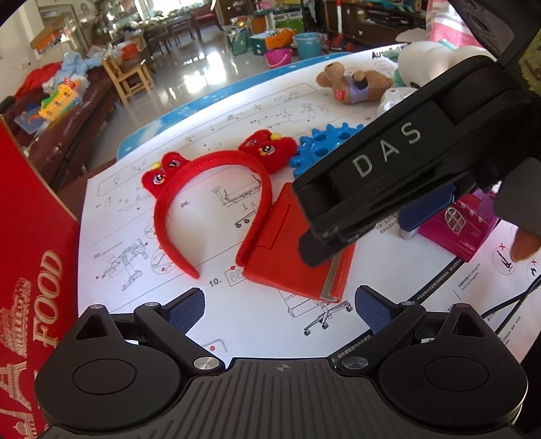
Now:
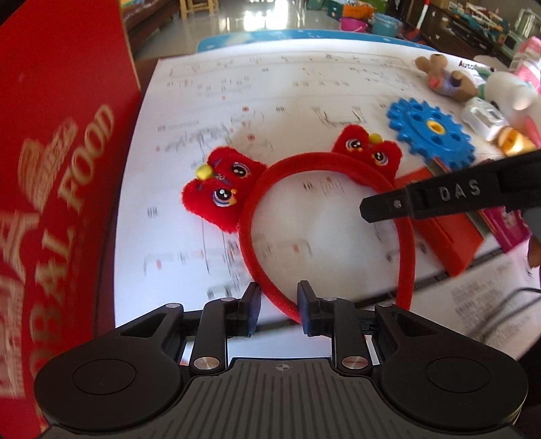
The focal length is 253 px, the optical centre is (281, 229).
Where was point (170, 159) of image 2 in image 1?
[107, 286]
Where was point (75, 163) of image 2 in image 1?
[39, 310]
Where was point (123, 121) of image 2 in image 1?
[68, 257]
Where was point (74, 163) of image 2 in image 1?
[37, 311]
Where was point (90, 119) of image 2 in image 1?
[38, 270]
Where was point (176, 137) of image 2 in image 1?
[108, 263]
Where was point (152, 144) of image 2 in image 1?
[93, 274]
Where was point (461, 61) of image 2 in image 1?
[373, 53]
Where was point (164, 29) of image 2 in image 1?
[111, 120]
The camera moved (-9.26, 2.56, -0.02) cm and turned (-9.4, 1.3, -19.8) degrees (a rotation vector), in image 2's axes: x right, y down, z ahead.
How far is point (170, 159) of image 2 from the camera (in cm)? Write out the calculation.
Same point in image 1: (107, 286)
Lens distortion: too large to triangulate
Depth: about 22.3 cm
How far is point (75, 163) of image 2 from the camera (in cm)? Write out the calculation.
Same point in image 1: (39, 310)
Lens distortion: too large to triangulate
Depth: about 16.4 cm
